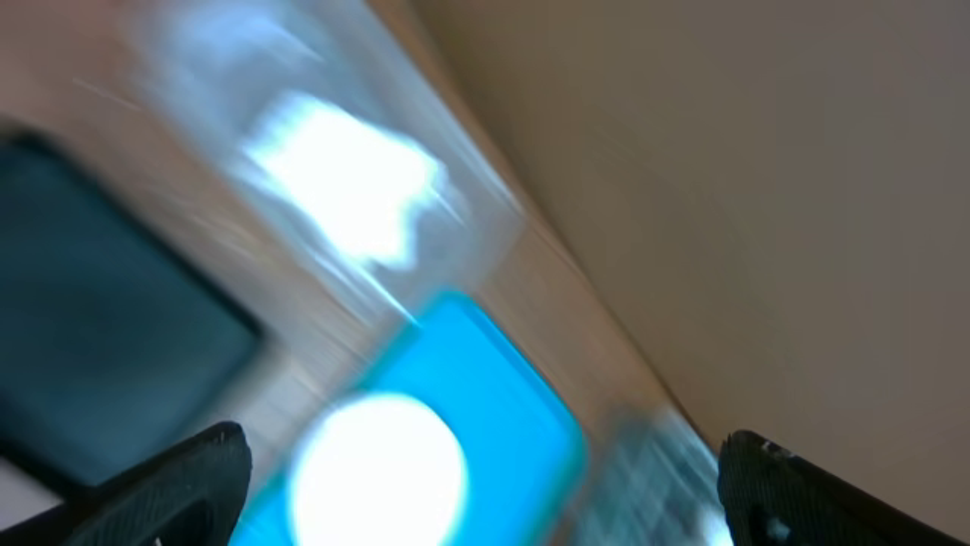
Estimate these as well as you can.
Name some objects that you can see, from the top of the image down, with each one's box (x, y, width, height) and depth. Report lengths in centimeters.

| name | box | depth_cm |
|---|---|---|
| gray plastic object | [130, 0, 393, 320] | 51.2 |
| white round object | [289, 394, 178, 152] | 52.3 |
| gray plastic object | [571, 411, 161, 135] | 66.5 |

